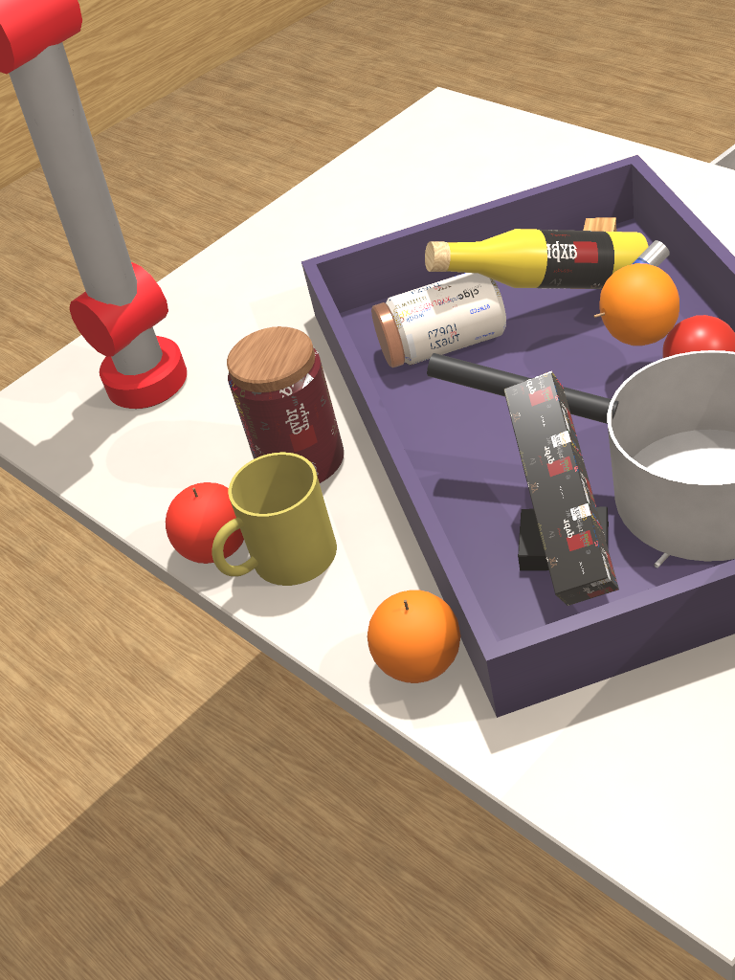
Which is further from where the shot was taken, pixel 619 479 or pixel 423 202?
pixel 423 202

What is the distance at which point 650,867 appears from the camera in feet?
2.999

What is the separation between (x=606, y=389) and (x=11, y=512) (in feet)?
5.187

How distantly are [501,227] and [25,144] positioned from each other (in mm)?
2412

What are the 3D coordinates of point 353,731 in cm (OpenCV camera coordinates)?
(-2.2, 38.2, 201.6)

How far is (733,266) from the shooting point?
1.265 meters

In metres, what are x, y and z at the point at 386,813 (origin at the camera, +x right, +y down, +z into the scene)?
(0.028, 0.482, 1.901)

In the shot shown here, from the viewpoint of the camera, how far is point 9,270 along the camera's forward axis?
3.189 metres

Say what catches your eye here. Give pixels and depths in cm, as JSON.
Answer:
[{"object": "box", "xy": [560, 490], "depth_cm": 105.6}, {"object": "mug", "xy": [284, 534], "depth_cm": 112.4}]

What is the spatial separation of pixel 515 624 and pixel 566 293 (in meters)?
0.464

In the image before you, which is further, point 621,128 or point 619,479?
point 621,128

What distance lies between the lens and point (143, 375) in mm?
1379

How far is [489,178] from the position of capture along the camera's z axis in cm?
160.0

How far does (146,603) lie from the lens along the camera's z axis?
2294 millimetres

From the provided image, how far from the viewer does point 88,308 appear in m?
1.310

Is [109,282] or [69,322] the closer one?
[109,282]

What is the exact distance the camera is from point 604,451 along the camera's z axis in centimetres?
121.7

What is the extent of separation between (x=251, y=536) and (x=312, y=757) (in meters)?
0.938
